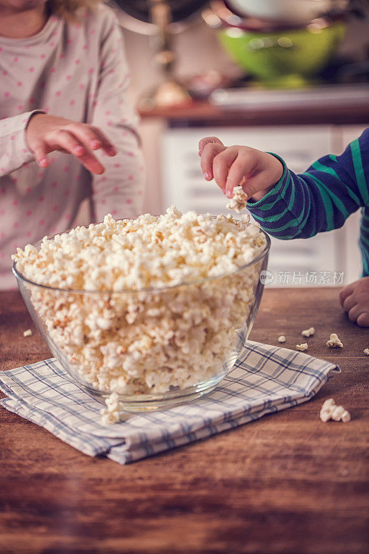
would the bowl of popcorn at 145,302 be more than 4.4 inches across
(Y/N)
Y

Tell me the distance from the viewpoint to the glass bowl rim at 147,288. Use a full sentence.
Along the camera's viewing axis, the glass bowl rim at 147,288 is 39 inches out.

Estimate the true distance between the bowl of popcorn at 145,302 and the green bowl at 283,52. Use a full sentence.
The bowl of popcorn at 145,302 and the green bowl at 283,52 sit about 53 inches from each other.

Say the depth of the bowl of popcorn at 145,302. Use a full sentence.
Measured from the camera, the bowl of popcorn at 145,302 is 39 inches away.

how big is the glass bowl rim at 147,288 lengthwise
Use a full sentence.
The estimate for the length of the glass bowl rim at 147,288 is 11 inches.

